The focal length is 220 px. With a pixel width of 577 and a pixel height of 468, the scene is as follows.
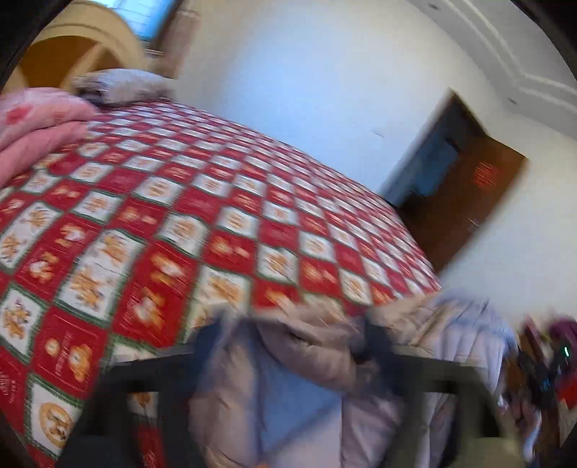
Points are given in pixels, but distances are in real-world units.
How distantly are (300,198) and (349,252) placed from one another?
0.25 metres

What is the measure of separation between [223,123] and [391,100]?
173.1cm

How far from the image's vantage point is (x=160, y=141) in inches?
22.65

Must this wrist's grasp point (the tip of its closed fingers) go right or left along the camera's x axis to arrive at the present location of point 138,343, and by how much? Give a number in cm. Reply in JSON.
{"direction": "left", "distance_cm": 17.4}

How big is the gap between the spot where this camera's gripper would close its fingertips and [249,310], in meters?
0.21

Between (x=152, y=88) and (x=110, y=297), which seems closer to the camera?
(x=110, y=297)

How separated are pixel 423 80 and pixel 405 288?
7.721 ft

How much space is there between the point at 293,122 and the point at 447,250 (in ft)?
7.14

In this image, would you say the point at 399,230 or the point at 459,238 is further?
the point at 459,238

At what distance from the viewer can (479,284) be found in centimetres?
167.0

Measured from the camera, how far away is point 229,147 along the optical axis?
31.21 inches

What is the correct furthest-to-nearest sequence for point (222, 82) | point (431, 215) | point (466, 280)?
point (431, 215), point (466, 280), point (222, 82)

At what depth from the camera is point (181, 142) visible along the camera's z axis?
0.64m

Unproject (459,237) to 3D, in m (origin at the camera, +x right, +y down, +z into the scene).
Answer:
(1.907, -0.132, 1.989)

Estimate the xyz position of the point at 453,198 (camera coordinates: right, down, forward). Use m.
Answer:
(2.023, -0.630, 2.181)

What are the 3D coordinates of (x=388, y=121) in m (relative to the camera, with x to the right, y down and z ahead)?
(1.011, -1.318, 1.871)

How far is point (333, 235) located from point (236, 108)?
1795 millimetres

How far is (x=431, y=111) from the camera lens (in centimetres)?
174.1

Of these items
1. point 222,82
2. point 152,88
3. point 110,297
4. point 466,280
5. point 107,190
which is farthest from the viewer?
point 466,280

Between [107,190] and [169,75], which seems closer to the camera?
[107,190]

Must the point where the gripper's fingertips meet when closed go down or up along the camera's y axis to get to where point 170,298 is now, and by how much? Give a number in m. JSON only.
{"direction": "down", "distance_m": 0.032}

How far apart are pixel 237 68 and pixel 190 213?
1905 millimetres

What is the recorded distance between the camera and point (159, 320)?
0.23m

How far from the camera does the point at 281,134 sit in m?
1.94

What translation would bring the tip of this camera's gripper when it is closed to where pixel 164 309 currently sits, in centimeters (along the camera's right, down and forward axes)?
(-16.2, 4.4, 11.5)

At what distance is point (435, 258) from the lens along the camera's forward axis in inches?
88.77

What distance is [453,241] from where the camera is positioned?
2.07 meters
